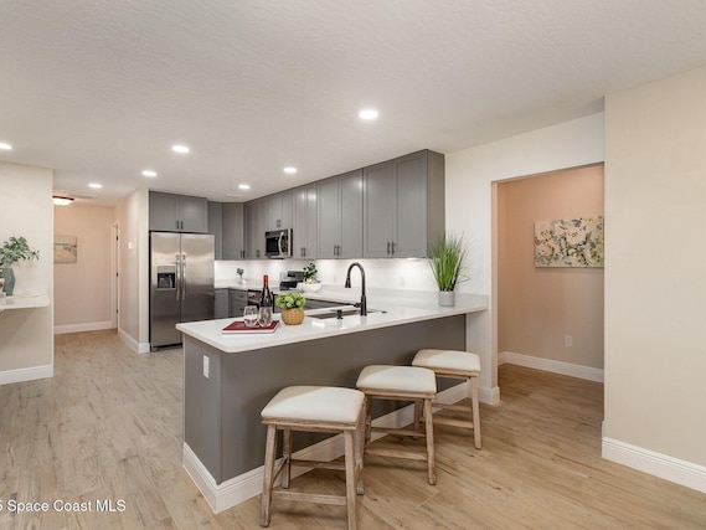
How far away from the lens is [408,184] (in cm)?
377

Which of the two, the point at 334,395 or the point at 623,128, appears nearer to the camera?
the point at 334,395

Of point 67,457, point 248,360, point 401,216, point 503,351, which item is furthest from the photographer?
point 503,351

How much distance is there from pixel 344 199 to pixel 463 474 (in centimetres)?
320

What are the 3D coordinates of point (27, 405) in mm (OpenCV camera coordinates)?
(-3065, 1323, 3434)

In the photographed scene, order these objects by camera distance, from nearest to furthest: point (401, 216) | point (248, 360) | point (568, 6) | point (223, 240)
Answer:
point (568, 6) < point (248, 360) < point (401, 216) < point (223, 240)

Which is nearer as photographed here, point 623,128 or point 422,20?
point 422,20

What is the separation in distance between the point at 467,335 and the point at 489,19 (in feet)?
9.06

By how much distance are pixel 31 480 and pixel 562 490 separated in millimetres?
3199

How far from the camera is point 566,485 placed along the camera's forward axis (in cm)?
217

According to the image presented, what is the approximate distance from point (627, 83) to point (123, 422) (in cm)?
447

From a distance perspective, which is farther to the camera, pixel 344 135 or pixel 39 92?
pixel 344 135

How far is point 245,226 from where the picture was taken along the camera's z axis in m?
6.70

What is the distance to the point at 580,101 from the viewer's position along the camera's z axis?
8.36 feet

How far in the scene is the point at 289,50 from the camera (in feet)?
6.20

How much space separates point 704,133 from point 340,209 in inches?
131

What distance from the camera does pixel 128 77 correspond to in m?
2.16

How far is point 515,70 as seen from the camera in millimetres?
2117

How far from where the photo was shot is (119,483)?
7.25ft

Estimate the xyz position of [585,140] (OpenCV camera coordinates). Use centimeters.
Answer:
(181, -97, 283)

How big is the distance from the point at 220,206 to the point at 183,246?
1.19 meters

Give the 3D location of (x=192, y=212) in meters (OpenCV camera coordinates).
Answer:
(-2.62, -0.85, 5.96)

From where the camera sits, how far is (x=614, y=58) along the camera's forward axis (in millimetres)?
2011
